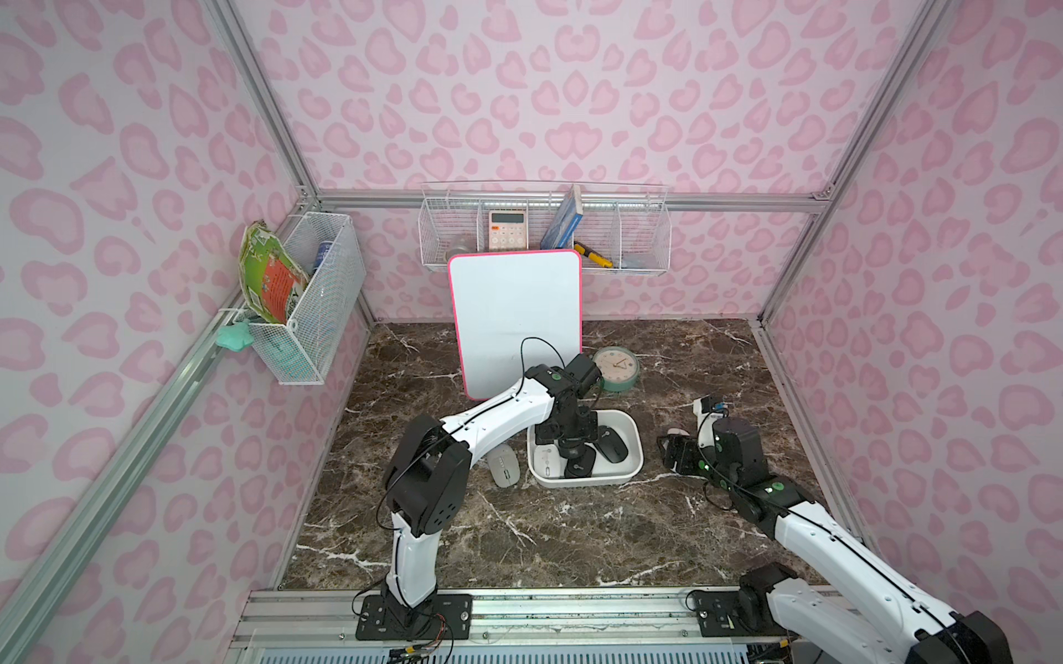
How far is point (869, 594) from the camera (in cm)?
45.6
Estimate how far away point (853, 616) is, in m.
0.542
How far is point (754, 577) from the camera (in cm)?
66.9
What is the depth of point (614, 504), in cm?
88.5
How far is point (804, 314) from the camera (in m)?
1.107
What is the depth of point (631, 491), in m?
0.900
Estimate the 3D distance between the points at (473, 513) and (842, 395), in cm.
88.6
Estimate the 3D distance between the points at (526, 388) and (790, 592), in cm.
49.9
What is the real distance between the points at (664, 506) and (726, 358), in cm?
47.5
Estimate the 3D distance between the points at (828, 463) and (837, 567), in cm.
59.3
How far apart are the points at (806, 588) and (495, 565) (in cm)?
52.8
